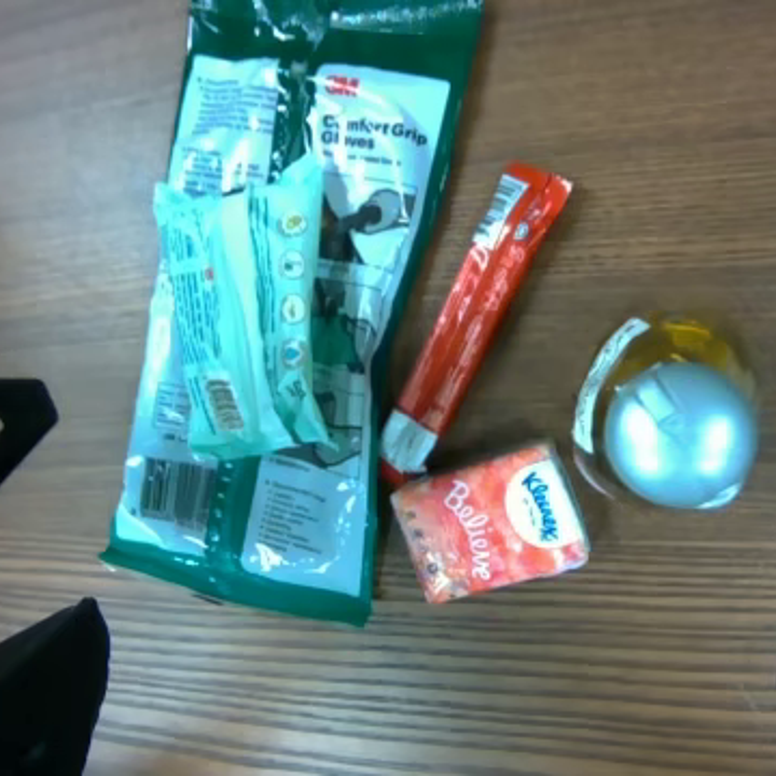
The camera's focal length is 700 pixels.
<question>On a slide of this picture viewed from its printed side, which way from the packet at 529,195 is the black striped barcode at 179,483, left or right?</question>
<answer>left</answer>
<question>As the camera sees it, on which side, left or right, is the black striped barcode free to be touched without a sideways swipe also catching the packet at 529,195?</question>
<answer>left</answer>
<question>If the image were displayed upside down on a monitor, which of the black striped barcode or the packet at 529,195 would a viewer see further down the screen?</question>
<answer>the packet</answer>
<question>If you slide a sheet of paper up over the printed photo from its bottom edge, which of the black striped barcode or the packet at 529,195 gets hidden first?</question>
<answer>the black striped barcode</answer>
